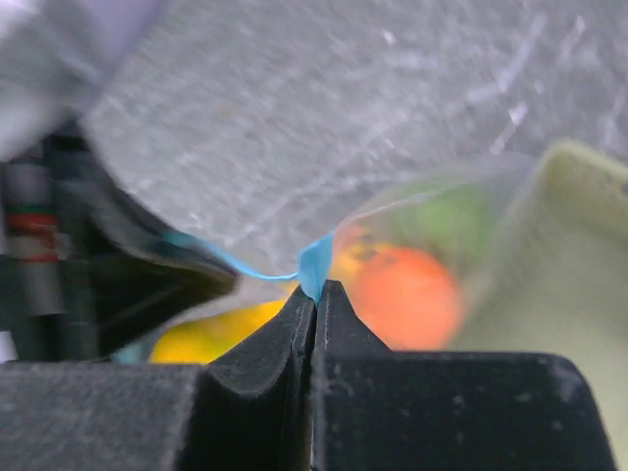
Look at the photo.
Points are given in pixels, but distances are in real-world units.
What is the direct line distance between pixel [235, 284] and pixel [516, 109]? Roughly is fine. Answer in a sentence.
I'd say 15 inches.

What's the as-the-crow-flies distance from pixel [528, 32] to pixel [161, 266]? Roughly is fine. Tell me briefly.
About 18 inches.

How far does pixel [516, 109] lie from the point of view of this shot? Roughly is fine. Tell me briefly.
18 inches, roughly.

please estimate depth for pixel [591, 239]
Roughly is fine. Tell me briefly.
Around 16 inches.

How much distance lies between pixel [264, 348] and pixel [591, 239], point to point? Roughly is fine. Tell me briefly.
Around 17 inches, point to point.

